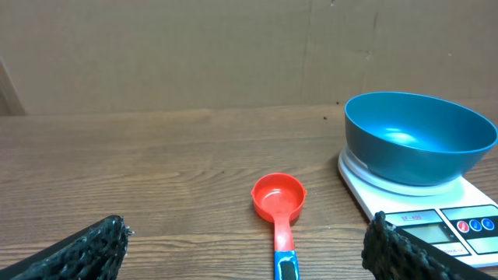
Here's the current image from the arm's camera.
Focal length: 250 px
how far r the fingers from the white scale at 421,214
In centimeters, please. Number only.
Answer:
27.7
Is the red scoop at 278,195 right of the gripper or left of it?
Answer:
right
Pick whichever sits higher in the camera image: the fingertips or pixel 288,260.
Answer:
the fingertips
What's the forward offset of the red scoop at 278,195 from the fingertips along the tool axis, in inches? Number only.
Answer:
7.5
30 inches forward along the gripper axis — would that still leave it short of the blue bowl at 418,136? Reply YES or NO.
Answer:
NO
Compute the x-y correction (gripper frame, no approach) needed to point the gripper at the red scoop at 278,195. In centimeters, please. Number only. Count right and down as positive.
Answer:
[3.7, 13.5]
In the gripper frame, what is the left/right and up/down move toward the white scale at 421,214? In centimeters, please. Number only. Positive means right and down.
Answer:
[19.5, 12.9]
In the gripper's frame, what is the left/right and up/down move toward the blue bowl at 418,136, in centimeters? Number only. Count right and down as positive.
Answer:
[25.4, 8.9]
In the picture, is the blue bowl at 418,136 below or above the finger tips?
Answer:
above
